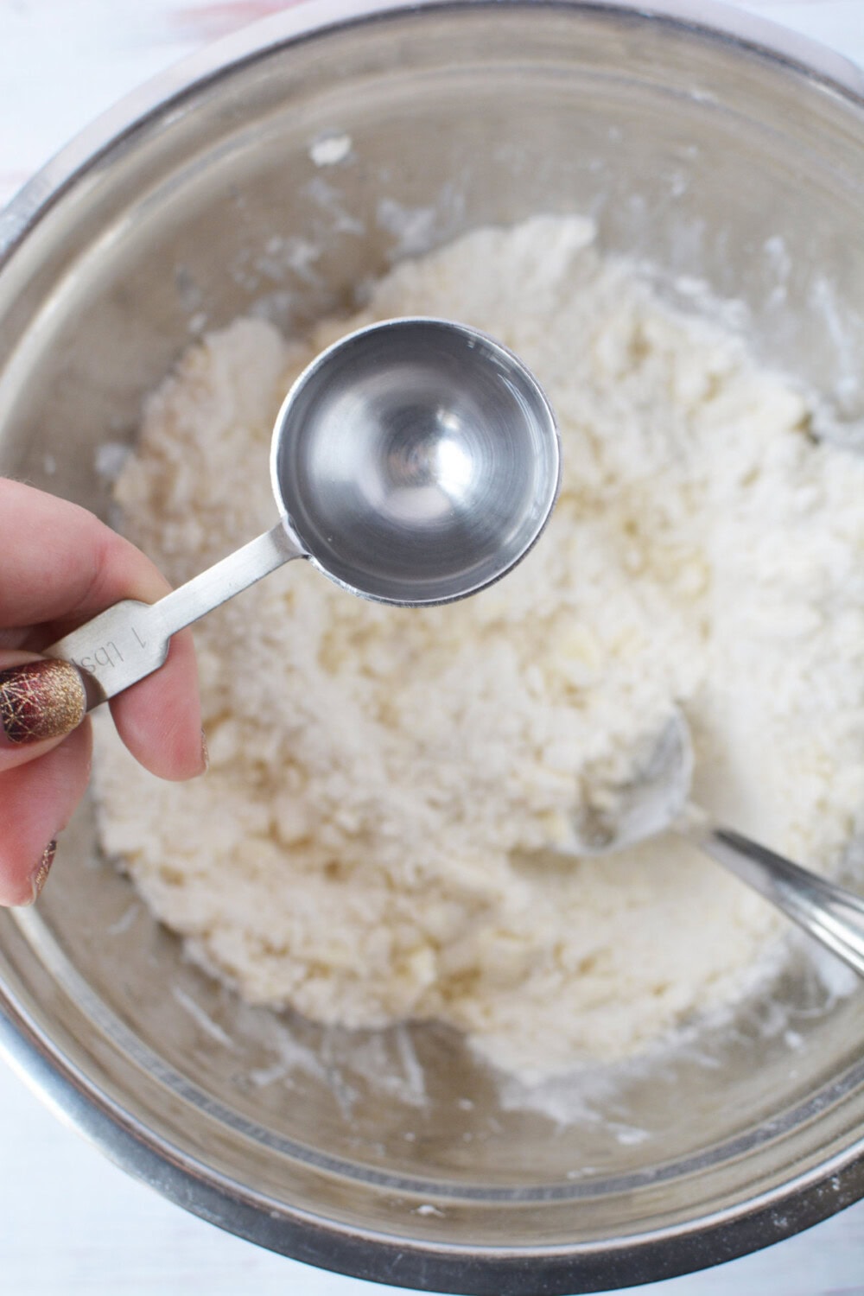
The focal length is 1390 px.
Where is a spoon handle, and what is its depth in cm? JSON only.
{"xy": [155, 624], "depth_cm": 21.1}
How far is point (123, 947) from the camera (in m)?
0.257
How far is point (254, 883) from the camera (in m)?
0.270
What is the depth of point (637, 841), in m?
0.281
